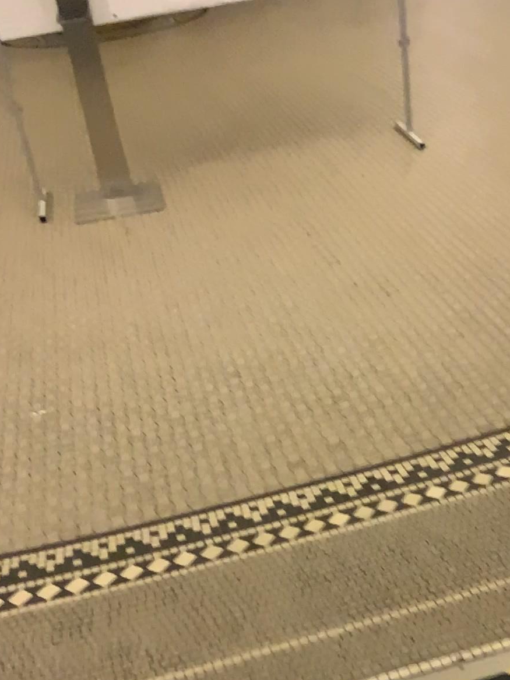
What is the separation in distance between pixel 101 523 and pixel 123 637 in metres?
0.42

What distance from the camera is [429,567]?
200 cm

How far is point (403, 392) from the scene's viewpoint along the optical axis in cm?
265

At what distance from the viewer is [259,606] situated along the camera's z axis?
1.97m

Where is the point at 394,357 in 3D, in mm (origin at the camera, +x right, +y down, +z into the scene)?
(429, 53, 2830)

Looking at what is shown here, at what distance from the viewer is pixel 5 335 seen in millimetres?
3384

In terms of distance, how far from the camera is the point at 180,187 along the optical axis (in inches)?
184

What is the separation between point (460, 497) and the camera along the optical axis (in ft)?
7.19

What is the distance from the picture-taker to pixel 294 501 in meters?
2.28

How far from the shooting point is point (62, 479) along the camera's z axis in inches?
98.9

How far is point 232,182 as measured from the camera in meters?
4.62

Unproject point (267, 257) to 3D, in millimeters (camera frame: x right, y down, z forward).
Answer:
(52, -325, 3694)

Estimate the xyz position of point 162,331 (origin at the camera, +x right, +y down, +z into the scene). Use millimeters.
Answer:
(-315, -28, 3228)

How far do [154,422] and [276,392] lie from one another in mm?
369
